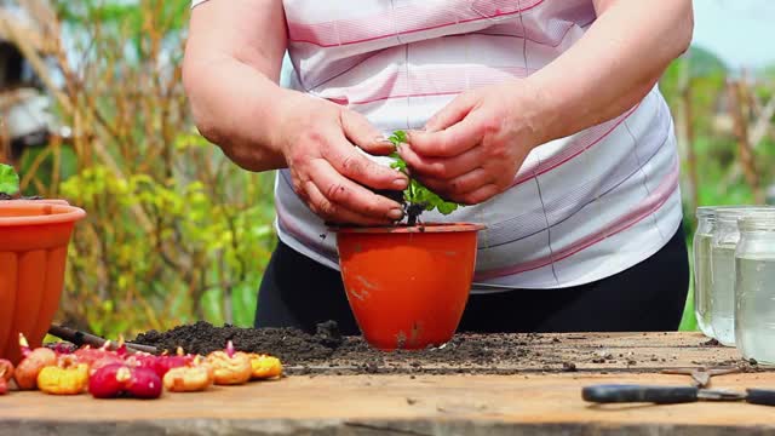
<question>Estimate the terracotta pot at <408, 281>'s real width, not how big it looks in the image. Measure in centimeters.</question>
<answer>13 cm</answer>
<question>length the glass jar at <704, 268> please
Measure in centimeters.</question>
<answer>13 cm</answer>
